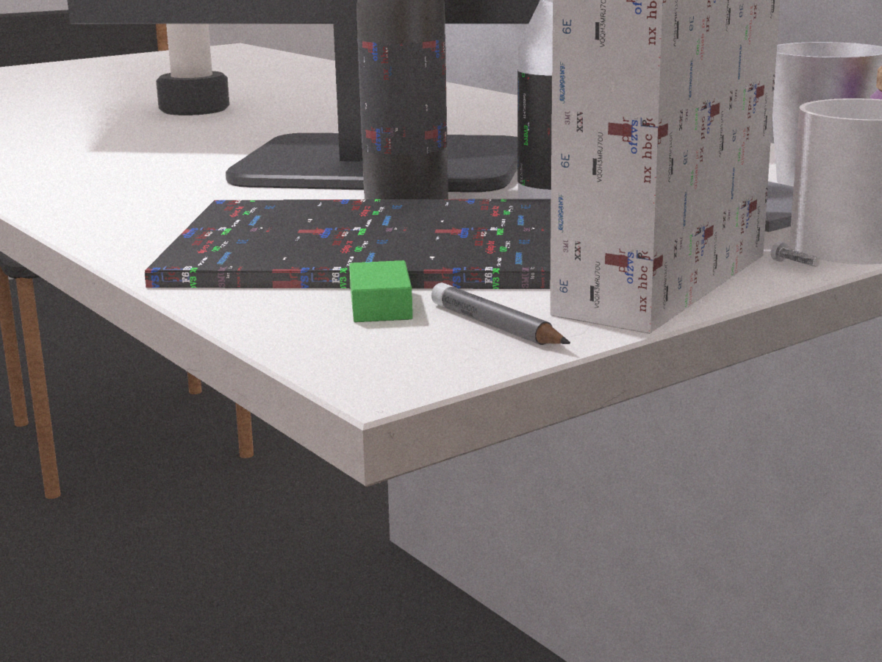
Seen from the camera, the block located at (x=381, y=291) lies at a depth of 67.3 cm.
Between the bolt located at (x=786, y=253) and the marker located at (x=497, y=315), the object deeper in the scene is the bolt.
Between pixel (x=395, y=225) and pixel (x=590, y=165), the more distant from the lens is pixel (x=395, y=225).
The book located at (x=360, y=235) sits 80.1 cm from the camera.
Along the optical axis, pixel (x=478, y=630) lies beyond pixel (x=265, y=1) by 97.2 cm.
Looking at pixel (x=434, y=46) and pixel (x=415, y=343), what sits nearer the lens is pixel (x=415, y=343).
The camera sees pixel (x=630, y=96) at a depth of 61.9 cm.
